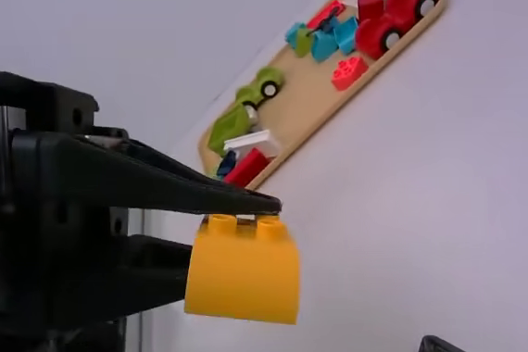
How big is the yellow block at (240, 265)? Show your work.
Physical span ≈ 3.3 cm
Endpoints: (191, 260), (299, 271)
Apparent span = √((299 − 191)² + (271 − 260)²) = 109 px
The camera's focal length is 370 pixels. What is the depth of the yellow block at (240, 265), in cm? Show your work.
Depth = focal length × physical span / apparent span = 370 × 3.3 / 109 = 11.2 cm
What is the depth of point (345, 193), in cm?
36.4
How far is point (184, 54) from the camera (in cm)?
73.4
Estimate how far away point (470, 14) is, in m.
0.373
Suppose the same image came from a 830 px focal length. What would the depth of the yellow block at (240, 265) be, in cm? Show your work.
Depth = focal length × physical span / apparent span = 830 × 3.3 / 109 = 25.1 cm
